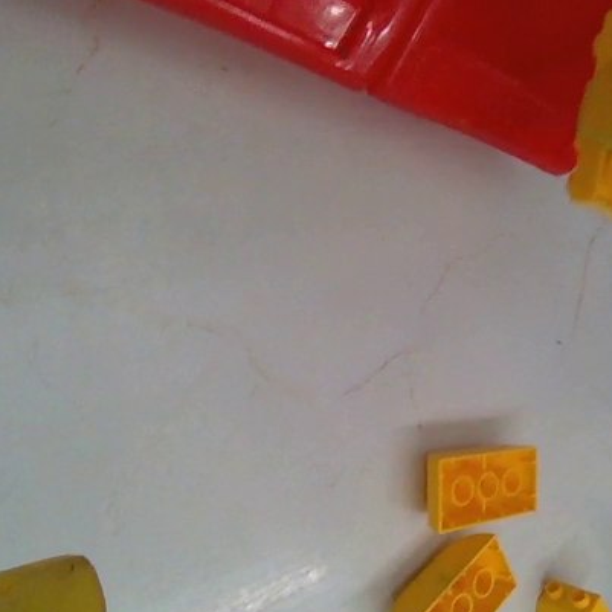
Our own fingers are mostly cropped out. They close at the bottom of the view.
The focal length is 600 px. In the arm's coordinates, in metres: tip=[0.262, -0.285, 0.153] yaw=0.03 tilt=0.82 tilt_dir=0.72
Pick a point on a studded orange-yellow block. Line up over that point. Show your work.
Studded orange-yellow block: pixel (475, 486)
Spot straight below the gripper: (138, 482)
Error right in the picture: about 0.138 m
Error up in the picture: about -0.014 m
Picture right, in the arm's axes = (cos(yaw), sin(yaw)) = (cos(0.03), sin(0.03)) = (1.000, 0.030)
Picture up, in the arm's axes = (-sin(yaw), cos(yaw)) = (-0.030, 1.000)
Move = error right * picture right + error up * picture up = 0.138 * (1.000, 0.030) + (-0.014) * (-0.030, 1.000) = (0.138, -0.010) m
Target = tip + move = (0.262, -0.285) + (0.138, -0.010) = (0.400, -0.295) m
Distance to move = sqrt(0.138^2 + (-0.010)^2) = 0.138 m
Lined up before moving (within 0.02 m)? 0.138 >= 0.02, so no
